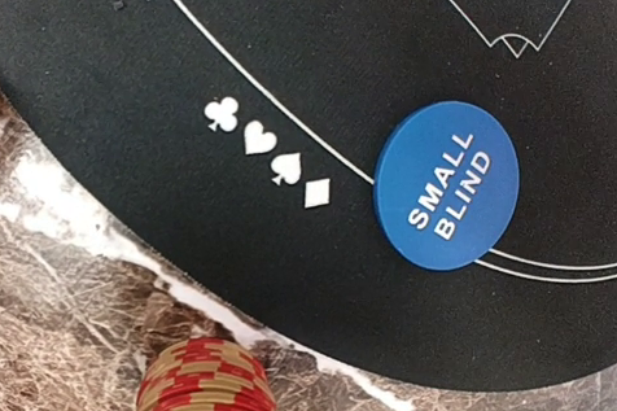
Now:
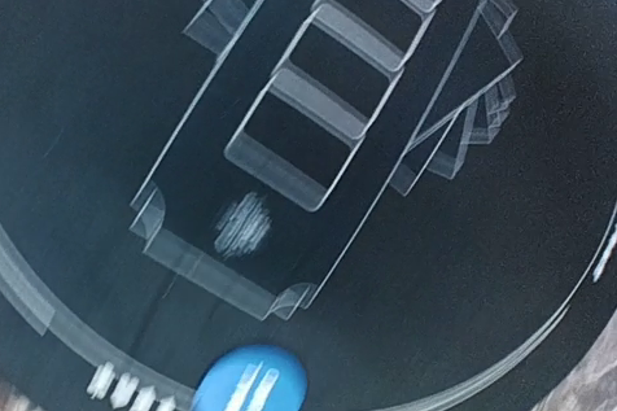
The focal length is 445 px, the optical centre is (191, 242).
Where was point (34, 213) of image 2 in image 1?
out of view
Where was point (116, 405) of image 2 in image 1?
[250, 150]
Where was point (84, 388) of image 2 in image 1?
[197, 113]
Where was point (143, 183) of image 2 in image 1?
out of view
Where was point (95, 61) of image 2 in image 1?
out of view
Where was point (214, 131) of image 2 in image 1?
out of view
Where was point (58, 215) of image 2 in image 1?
out of view
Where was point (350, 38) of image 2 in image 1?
out of view
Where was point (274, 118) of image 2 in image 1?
out of view
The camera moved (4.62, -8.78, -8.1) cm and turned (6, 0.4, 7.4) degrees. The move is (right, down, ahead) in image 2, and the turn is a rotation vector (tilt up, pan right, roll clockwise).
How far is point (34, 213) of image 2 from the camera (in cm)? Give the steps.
Match in image 1: out of view, so can't triangulate
Depth ≈ 17.6 cm
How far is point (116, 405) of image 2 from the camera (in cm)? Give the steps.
Match in image 1: (250, 150)
Lens distortion: too large to triangulate
Depth ≈ 19.5 cm
